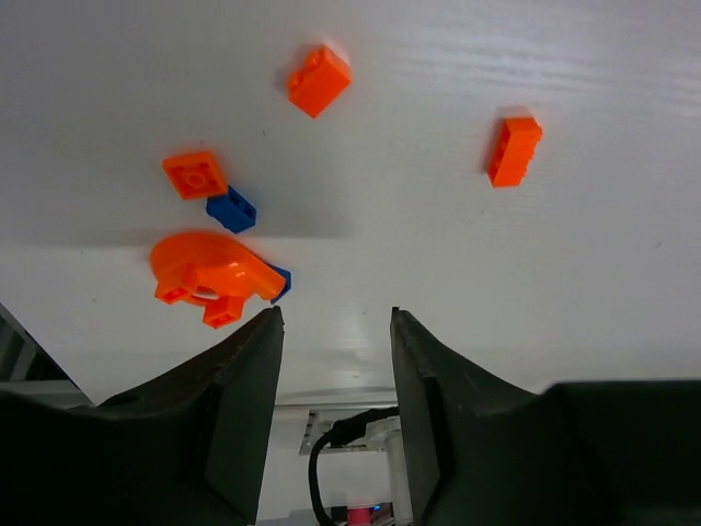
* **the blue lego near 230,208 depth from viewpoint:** 149 millimetres
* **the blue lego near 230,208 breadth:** 16 millimetres
